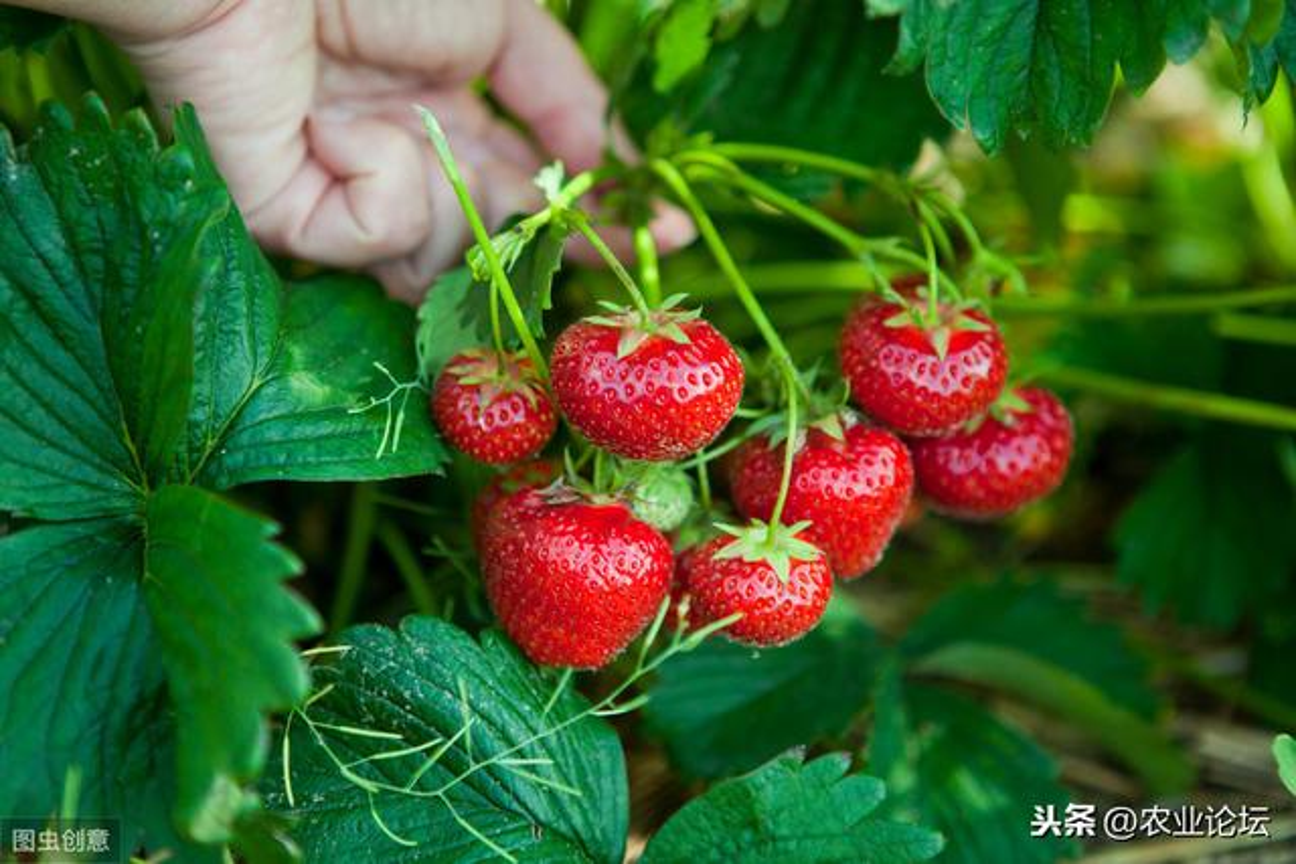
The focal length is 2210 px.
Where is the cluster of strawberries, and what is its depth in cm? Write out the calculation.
Location: (681, 409)
Edges: (474, 512), (1064, 409)
Span in pixels = √((1064 − 474)² + (512 − 409)²) = 599 px
Actual span ≈ 9.8 cm
Distance from the camera = focal length × actual span / span in pixels = 2210 × 9.8 / 599 = 36.2 cm
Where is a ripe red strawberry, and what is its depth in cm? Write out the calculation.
Location: (646, 383)
Edges: (551, 371), (742, 393)
Span in pixels = √((742 − 551)² + (393 − 371)²) = 192 px
Actual span ≈ 3.0 cm
Distance from the camera = focal length × actual span / span in pixels = 2210 × 3.0 / 192 = 34.5 cm
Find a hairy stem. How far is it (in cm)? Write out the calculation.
Location: (482, 241)
Edges: (424, 108), (545, 379)
Span in pixels = √((545 − 424)² + (379 − 108)²) = 297 px
Actual span ≈ 4.7 cm
Distance from the camera = focal length × actual span / span in pixels = 2210 × 4.7 / 297 = 35.0 cm
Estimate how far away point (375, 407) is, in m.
0.369
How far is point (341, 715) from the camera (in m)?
0.363
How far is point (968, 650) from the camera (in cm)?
48.1
